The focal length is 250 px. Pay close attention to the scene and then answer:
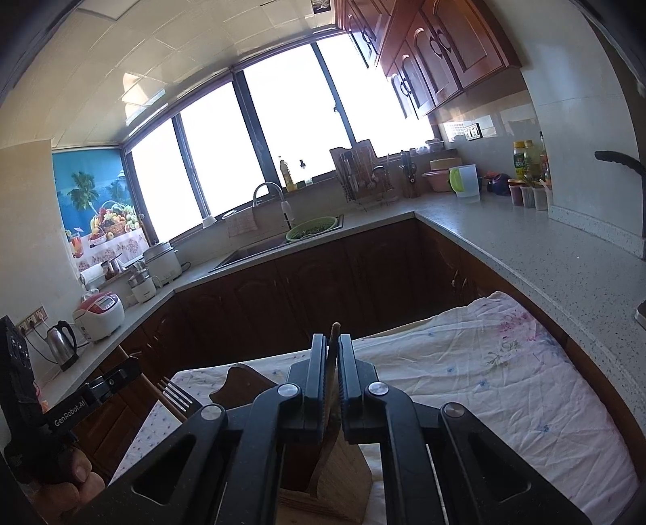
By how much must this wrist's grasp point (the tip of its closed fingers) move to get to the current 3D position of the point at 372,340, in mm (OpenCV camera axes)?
(78, 77, 304)

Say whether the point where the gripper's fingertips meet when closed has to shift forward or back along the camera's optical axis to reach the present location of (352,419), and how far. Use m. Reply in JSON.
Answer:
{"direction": "back", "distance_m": 0.062}

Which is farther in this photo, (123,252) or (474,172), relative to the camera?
(123,252)

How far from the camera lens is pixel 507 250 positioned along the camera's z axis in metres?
0.45

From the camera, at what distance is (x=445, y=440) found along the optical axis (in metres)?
0.05

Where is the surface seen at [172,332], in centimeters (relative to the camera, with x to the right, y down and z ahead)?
(-90.5, 32.1, 121.6)

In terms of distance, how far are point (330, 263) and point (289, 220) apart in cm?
50.4

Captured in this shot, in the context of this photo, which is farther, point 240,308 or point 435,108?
point 240,308

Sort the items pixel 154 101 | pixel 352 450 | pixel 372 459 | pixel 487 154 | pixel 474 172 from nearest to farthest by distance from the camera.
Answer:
pixel 352 450 < pixel 372 459 < pixel 474 172 < pixel 487 154 < pixel 154 101

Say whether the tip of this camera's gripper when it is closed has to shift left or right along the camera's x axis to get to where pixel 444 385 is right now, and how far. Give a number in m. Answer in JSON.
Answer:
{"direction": "right", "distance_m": 0.157}

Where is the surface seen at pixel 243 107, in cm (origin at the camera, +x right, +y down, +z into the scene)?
(-66.6, -133.4, 153.7)

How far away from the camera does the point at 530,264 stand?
362mm

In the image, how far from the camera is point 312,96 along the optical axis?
1501 mm

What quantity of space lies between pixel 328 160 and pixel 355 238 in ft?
2.83

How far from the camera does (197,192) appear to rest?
1.81 m

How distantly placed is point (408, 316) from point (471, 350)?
38.99 inches

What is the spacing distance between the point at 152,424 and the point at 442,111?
1.73 metres

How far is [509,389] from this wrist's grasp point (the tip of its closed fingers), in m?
0.28

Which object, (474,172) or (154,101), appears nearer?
(474,172)

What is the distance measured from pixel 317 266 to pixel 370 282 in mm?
271

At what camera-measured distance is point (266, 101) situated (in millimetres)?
1527

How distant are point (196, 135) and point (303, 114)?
3.053 ft

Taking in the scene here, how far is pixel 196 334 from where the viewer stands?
141.3cm

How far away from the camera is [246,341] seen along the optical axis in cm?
141.9

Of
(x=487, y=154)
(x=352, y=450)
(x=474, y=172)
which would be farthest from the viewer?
(x=487, y=154)

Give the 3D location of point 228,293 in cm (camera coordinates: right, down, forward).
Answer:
(-55.1, 8.9, 129.9)

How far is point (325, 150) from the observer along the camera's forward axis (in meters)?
1.65
